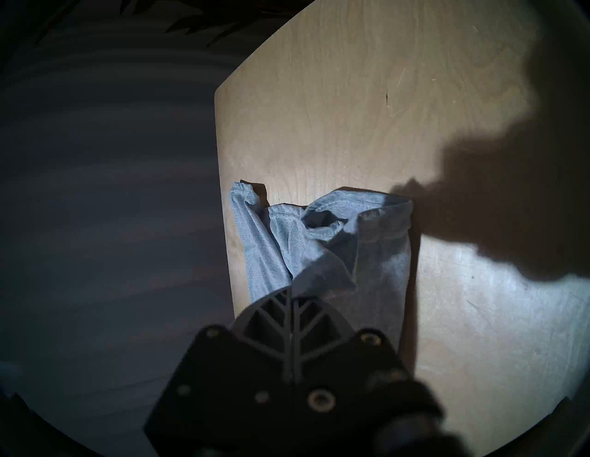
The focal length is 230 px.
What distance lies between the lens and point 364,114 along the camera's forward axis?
169 mm

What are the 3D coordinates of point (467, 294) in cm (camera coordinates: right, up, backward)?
(11.0, -4.2, -12.6)

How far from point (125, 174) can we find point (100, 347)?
2.471ft

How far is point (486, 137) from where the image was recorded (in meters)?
0.10

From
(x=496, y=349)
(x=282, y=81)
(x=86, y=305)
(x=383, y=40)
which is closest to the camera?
(x=496, y=349)

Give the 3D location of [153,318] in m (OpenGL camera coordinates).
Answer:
(-0.615, -0.408, -0.925)

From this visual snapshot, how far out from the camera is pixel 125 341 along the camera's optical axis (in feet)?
2.85

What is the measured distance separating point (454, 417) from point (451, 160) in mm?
191

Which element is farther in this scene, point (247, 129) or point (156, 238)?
point (156, 238)

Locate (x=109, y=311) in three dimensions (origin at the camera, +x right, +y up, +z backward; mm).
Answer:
(-758, -352, -819)

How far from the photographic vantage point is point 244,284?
0.47 metres

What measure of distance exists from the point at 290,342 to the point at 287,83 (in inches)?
10.26

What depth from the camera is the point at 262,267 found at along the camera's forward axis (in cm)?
34.0

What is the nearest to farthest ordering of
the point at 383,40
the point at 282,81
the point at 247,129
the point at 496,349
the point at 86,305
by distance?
the point at 496,349, the point at 383,40, the point at 282,81, the point at 247,129, the point at 86,305

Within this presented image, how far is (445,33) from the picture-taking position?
10.5 centimetres

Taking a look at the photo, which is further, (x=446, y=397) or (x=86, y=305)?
(x=86, y=305)

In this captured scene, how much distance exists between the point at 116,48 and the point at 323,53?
3.155 feet

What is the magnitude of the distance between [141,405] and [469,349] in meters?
1.47

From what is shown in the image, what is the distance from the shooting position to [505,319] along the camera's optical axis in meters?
0.11

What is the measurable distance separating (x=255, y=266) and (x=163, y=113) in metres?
0.79

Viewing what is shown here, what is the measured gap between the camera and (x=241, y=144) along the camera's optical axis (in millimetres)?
365

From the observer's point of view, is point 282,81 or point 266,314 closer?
point 266,314

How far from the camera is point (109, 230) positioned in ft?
2.52
